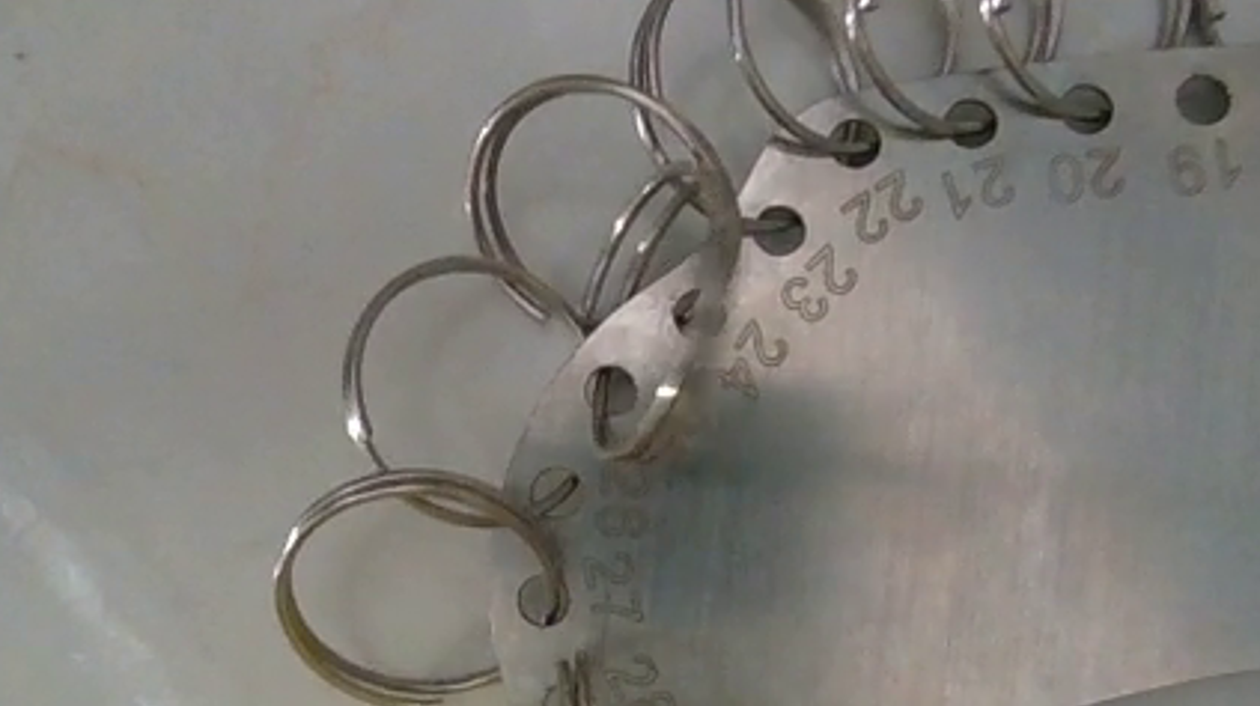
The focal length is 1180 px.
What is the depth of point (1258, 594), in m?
0.098
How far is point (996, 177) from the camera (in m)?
0.102
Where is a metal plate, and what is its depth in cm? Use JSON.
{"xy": [1082, 418], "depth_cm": 10.0}
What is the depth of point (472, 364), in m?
0.106
